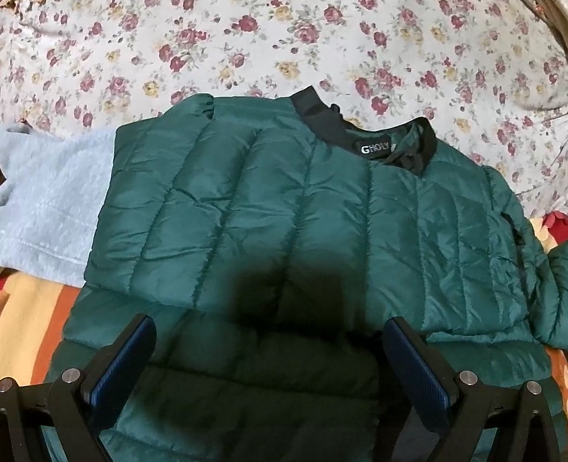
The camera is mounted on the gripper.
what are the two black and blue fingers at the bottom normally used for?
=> They're used for gripping and picking things up.
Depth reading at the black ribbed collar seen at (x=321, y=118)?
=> Around 25.6 centimetres
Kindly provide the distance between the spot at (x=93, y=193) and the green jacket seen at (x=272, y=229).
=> Around 20.4 centimetres
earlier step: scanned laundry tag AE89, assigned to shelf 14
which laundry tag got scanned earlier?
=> AE89
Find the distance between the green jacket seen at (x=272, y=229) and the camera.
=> Around 18.5 centimetres
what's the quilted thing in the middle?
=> a puffer jacket
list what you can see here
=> A green puffer jacket, floral fabric behind it, light blue fabric on the left, some orange fabric and a pair of black and blue gripper fingers.
